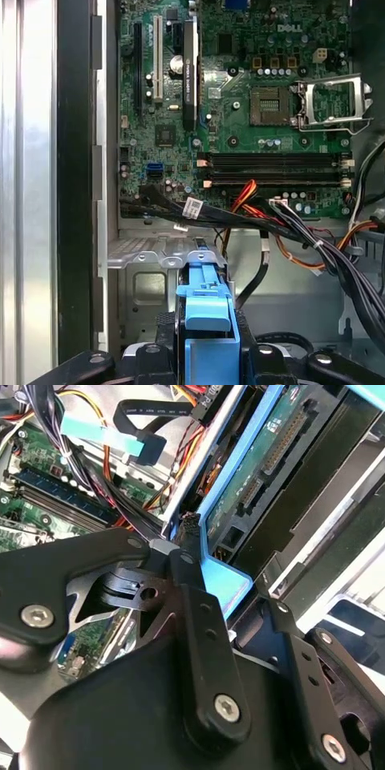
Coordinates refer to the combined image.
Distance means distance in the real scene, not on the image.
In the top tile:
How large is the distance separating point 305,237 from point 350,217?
95 mm

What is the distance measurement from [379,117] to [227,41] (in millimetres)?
170

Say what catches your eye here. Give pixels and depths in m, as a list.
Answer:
- caddy [208, 309]: 0.123 m

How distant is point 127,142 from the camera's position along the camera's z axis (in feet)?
1.100

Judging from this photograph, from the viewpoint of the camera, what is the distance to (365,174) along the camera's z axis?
34.1cm

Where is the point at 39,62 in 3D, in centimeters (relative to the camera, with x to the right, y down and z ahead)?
(-16.9, -14.3, 34.8)

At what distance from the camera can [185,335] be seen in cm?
12.2

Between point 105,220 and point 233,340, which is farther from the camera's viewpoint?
point 105,220

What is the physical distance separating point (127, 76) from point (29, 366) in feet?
1.099

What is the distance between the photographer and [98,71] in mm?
185

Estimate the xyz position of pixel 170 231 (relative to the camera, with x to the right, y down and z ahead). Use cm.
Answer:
(-2.4, 4.2, 34.9)

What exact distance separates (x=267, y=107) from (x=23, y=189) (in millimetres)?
278

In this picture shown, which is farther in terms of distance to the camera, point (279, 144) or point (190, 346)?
point (279, 144)

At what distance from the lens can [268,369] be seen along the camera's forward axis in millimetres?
92

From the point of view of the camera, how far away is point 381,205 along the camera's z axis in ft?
1.163

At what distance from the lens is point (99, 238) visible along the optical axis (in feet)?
0.606

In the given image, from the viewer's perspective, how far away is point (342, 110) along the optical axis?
0.343 meters

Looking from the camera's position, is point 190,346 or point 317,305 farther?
point 317,305
